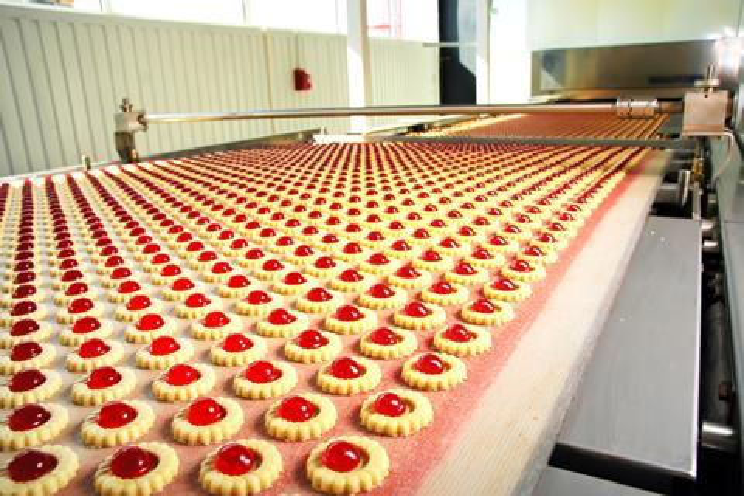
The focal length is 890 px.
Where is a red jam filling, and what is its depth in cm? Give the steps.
Position in the image: (31, 465)
Endpoints: (8, 471), (56, 459)
Apparent size = √((56 - 8)² + (471 - 459)²) = 49 px
Actual size ≈ 2.8 cm
Depth = focal length × actual size / apparent size = 890 × 2.8 / 49 = 50.9 cm
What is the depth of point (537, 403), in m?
0.52
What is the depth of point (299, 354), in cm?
55.2
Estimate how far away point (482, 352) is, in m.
0.55
